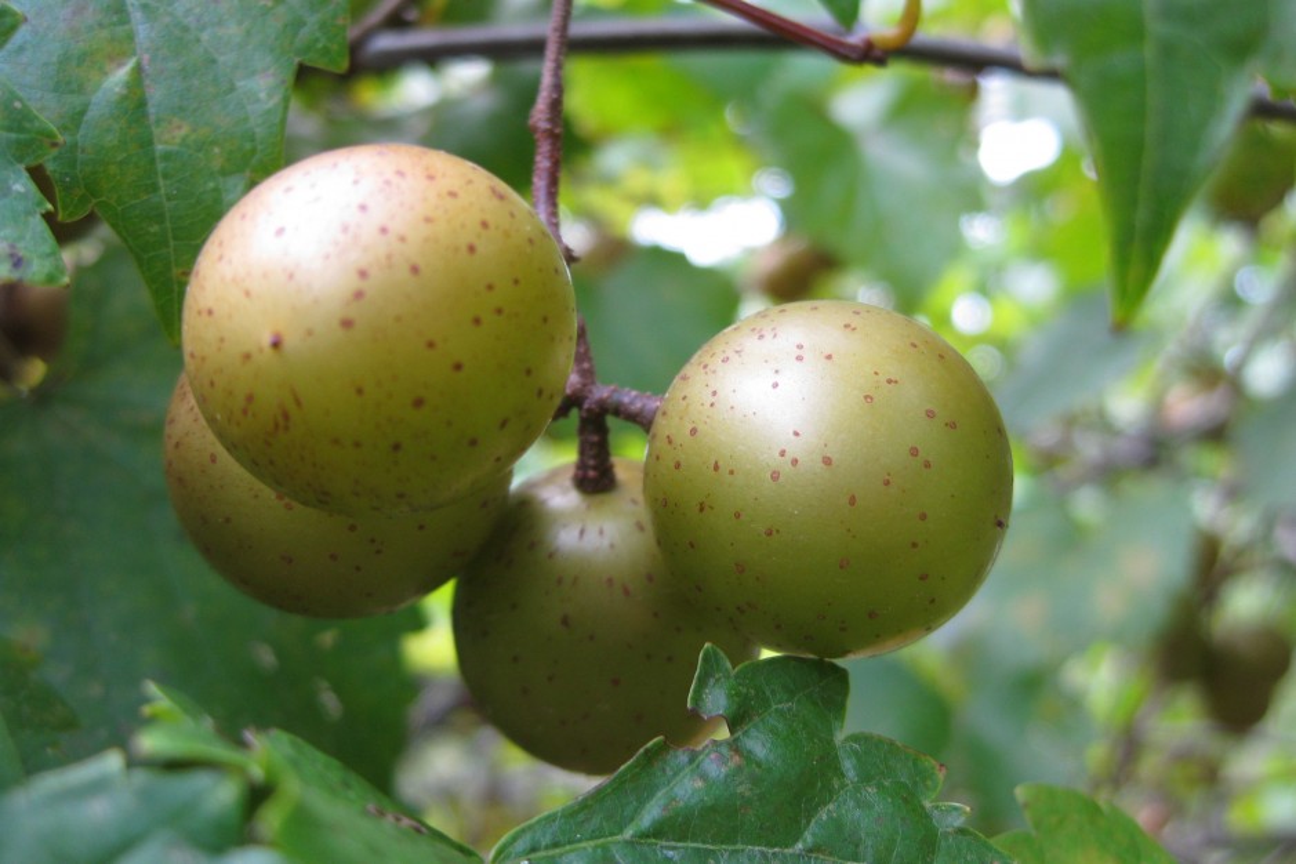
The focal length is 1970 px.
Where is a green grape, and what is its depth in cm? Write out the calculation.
Location: (378, 330)
Edges: (185, 358), (574, 302)
Size in the image = √((574 - 185)² + (358 - 302)²) = 393 px
Actual size ≈ 2.3 cm
Distance from the camera = focal length · actual size / size in the image = 1970 · 2.3 / 393 = 11.5 cm
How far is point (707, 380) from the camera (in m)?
0.129
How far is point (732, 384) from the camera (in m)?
0.127
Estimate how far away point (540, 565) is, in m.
0.139
